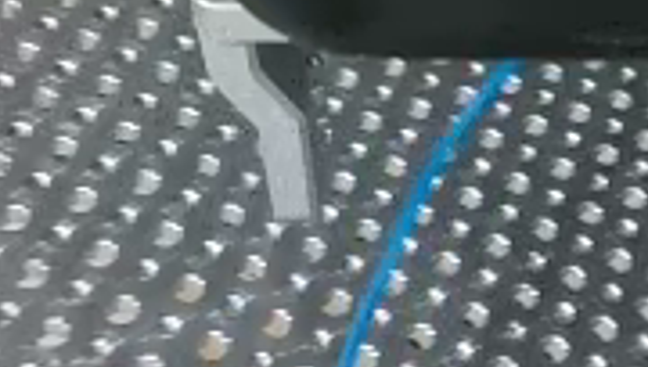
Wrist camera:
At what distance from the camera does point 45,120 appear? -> Point 45,120 sits about 35.9cm away.
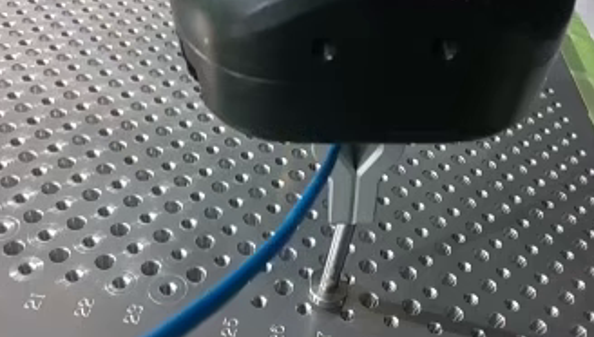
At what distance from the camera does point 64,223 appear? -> Point 64,223 sits about 26.0cm away.
